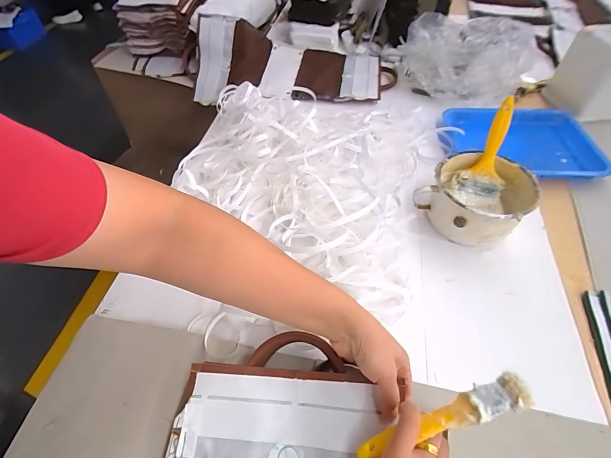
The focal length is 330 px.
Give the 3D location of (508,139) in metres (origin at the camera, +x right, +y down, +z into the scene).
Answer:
(0.435, -0.192, 0.709)

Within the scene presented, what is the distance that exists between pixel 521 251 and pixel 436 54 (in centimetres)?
54.1

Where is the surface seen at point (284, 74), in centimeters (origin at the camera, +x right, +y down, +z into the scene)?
(-6.3, -46.0, 98.0)

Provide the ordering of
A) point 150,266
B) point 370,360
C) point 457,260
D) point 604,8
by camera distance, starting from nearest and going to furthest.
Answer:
point 150,266 < point 370,360 < point 457,260 < point 604,8

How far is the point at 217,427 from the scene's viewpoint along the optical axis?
34.4cm

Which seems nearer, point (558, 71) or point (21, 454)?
point (21, 454)

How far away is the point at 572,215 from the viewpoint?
0.547 meters

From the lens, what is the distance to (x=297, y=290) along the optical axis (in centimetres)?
31.2

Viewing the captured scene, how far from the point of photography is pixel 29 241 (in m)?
0.191

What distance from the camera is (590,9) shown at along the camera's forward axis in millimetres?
1036

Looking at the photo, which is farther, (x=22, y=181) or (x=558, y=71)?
(x=558, y=71)

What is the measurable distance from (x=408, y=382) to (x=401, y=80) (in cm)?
71.5

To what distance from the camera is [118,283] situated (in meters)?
0.476

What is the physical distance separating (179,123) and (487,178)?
4.486ft

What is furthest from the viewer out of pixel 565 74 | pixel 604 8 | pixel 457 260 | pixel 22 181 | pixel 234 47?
pixel 604 8

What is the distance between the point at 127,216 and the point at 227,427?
0.245 meters

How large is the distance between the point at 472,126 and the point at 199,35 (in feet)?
2.450

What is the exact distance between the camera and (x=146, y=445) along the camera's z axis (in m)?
0.354

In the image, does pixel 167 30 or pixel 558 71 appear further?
pixel 167 30

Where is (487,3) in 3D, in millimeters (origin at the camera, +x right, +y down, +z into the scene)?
(611, -758, 1110)

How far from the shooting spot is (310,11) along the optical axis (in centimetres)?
92.7

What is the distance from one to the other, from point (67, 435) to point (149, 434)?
96mm

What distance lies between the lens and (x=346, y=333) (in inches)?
12.80
